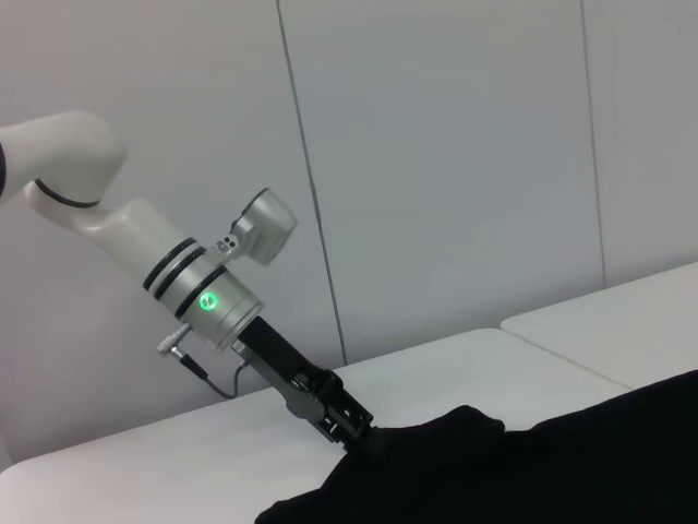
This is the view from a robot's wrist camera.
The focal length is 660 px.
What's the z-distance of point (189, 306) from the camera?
52.3 centimetres

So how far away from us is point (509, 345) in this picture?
78.0 centimetres

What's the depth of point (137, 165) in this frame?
74.0 centimetres

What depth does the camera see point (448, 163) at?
84.1 centimetres

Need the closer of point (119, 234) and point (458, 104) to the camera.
point (119, 234)

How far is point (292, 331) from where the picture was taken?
83.0 centimetres

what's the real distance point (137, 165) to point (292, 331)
27.0 centimetres

